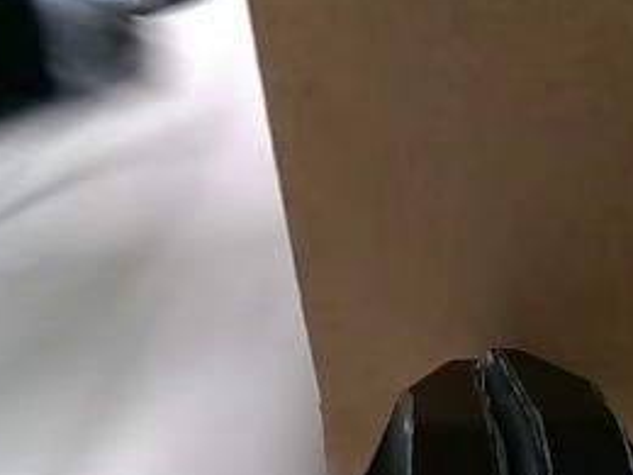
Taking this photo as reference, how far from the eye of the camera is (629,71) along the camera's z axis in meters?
0.070

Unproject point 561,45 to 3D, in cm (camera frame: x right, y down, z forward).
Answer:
(1.9, -1.5, 7.3)

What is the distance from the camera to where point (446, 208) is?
0.091 m

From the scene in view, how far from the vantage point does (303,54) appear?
0.306ft

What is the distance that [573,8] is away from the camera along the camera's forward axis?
70 mm

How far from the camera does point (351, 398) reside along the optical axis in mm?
121

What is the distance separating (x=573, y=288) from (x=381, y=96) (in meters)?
0.025

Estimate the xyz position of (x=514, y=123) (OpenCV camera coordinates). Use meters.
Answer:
(0.017, -0.010, 0.080)

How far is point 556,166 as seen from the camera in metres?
0.079

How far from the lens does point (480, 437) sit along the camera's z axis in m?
0.071

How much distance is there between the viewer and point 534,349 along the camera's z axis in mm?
91

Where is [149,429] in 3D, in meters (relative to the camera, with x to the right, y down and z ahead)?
(-0.036, 0.041, 0.209)

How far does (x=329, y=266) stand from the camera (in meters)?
0.109
